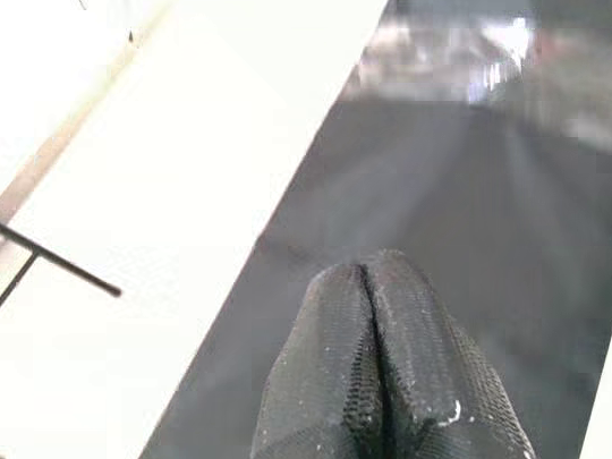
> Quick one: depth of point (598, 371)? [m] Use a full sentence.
Seen from the camera, point (598, 371) lies at a depth of 0.145 m.
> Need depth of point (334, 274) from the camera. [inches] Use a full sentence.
Point (334, 274) appears at a camera distance of 3.1 in.
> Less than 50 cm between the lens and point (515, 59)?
yep
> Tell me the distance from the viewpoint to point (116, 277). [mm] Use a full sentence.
Relative to the camera, point (116, 277) sits at a depth of 1012 mm.
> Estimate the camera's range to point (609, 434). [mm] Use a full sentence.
Seen from the camera, point (609, 434) lies at a depth of 137 mm.
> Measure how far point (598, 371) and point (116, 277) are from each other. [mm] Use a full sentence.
The vector from point (598, 371) to point (116, 277) has a length of 1005 mm.
